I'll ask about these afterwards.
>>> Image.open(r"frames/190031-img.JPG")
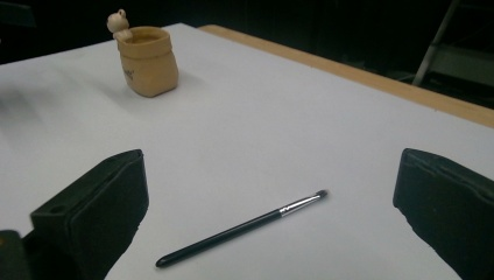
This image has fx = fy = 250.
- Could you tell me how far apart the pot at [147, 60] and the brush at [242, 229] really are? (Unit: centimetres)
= 25.4
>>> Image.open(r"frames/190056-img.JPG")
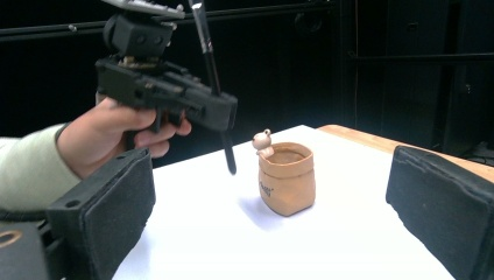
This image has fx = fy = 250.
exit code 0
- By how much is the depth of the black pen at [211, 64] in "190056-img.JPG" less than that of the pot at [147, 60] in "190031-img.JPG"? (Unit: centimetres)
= 13.4
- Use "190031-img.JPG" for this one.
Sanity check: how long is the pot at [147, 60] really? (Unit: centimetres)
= 10.4
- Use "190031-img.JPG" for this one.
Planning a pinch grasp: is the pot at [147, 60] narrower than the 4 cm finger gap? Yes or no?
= No
